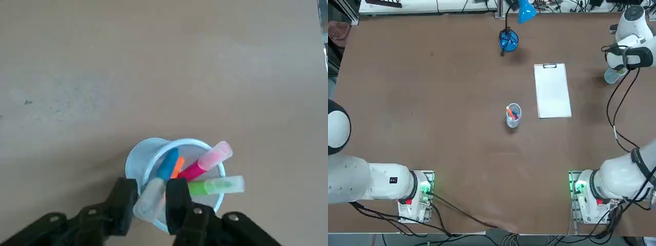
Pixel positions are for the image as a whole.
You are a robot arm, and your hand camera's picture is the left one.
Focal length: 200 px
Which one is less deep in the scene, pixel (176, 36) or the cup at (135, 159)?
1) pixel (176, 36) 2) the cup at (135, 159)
2

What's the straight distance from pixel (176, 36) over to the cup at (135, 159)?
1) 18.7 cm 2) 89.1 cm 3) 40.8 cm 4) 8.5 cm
1

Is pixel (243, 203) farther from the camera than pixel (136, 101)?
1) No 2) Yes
2

